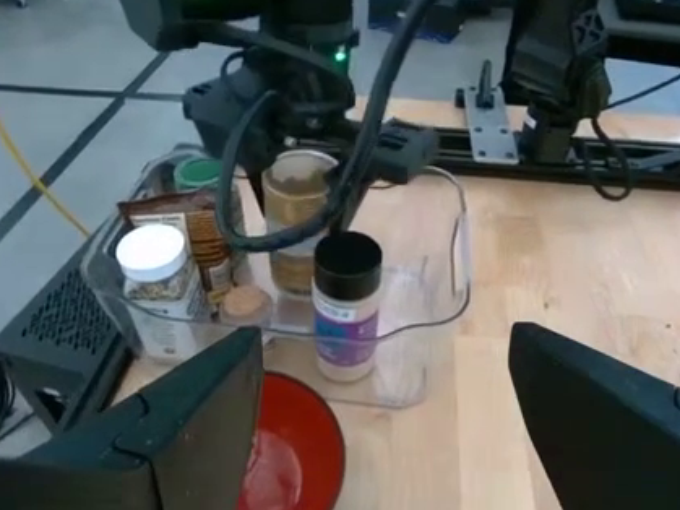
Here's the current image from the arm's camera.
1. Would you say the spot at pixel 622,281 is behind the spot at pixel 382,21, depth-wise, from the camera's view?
no
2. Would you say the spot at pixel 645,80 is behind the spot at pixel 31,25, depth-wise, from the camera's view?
no
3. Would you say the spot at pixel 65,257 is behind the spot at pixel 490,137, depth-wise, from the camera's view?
yes
